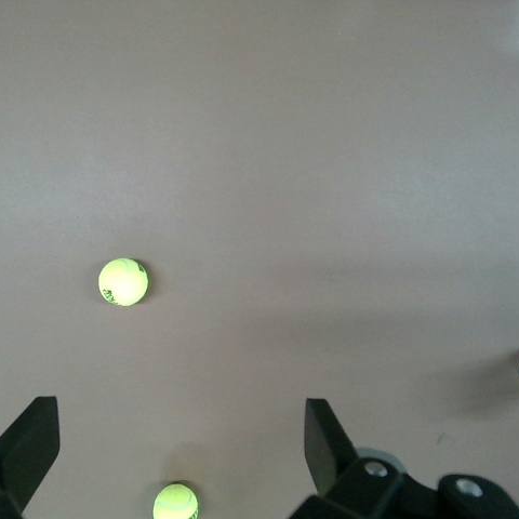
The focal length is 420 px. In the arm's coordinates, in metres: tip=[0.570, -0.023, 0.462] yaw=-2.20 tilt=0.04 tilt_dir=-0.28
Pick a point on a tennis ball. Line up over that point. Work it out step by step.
Tennis ball: at (123, 281)
Going straight down, the gripper lands at: (205, 289)
Gap right in the image ≈ -0.112 m
Gap up in the image ≈ 0.018 m
Image right, in the arm's axes = (cos(yaw), sin(yaw)) = (cos(-2.20), sin(-2.20)) = (-0.589, -0.808)
Image up, in the arm's axes = (-sin(yaw), cos(yaw)) = (0.808, -0.589)
Move = gap right × image right + gap up × image up = -0.112 × (-0.589, -0.808) + 0.018 × (0.808, -0.589) = (0.081, 0.080) m
Target = tip + move = (0.570, -0.023) + (0.081, 0.080) = (0.651, 0.057) m
Distance to move = √(0.081² + 0.080²) = 0.114 m
Lined up to begin with (within 0.02 m)? 0.114 ≥ 0.02, so no
